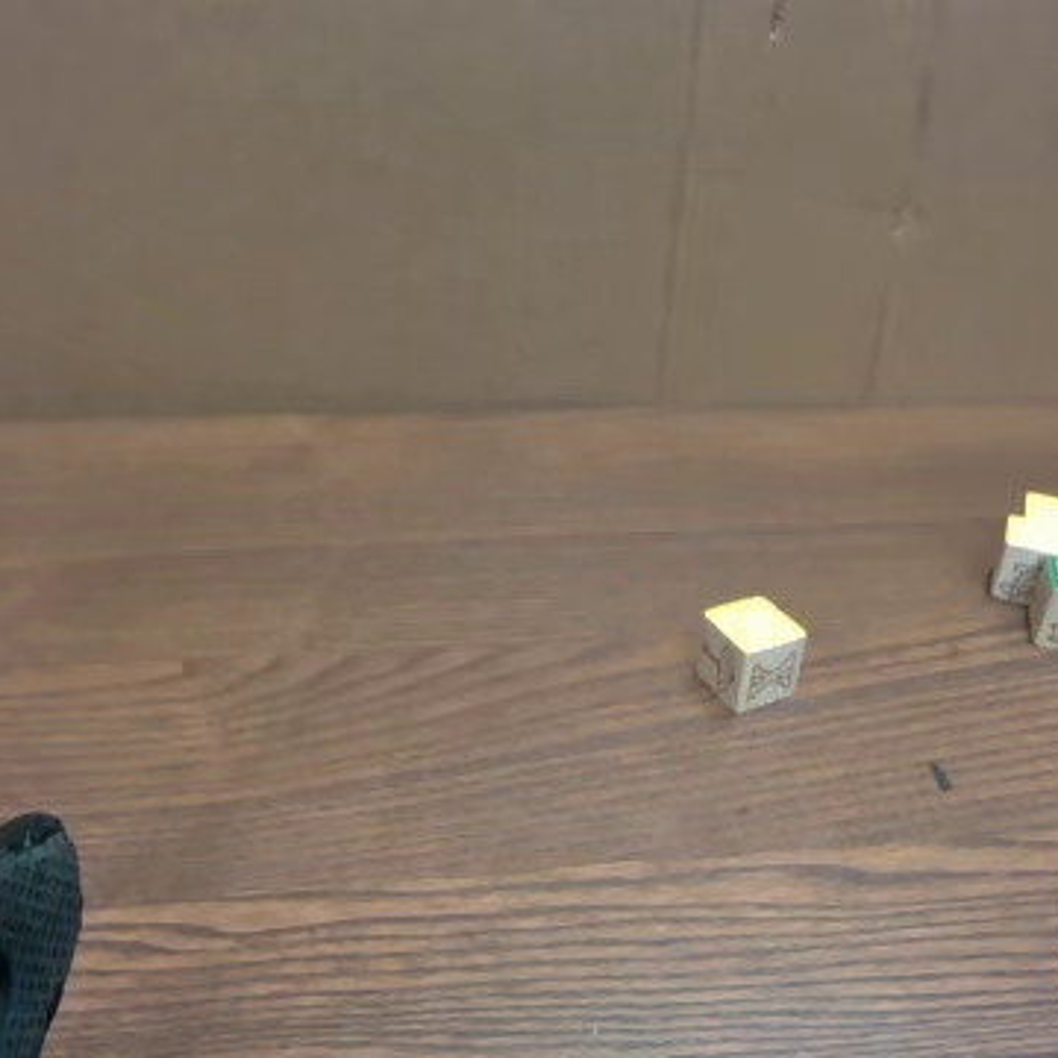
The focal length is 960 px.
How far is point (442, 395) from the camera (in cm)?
60.9
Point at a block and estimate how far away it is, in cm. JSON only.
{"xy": [750, 633], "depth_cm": 36.2}
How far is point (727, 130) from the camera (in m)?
0.548
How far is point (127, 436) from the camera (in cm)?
56.9
